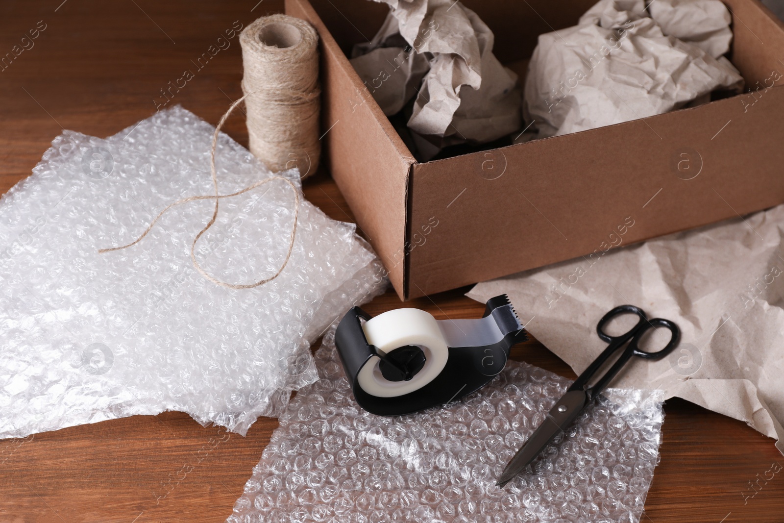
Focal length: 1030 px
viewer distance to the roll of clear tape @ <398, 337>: 63 centimeters.
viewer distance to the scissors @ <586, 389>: 67 centimeters.
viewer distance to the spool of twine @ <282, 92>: 75 centimeters.
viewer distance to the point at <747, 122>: 73 centimeters.
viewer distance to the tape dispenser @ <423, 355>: 65 centimeters.
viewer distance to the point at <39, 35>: 91 centimeters.
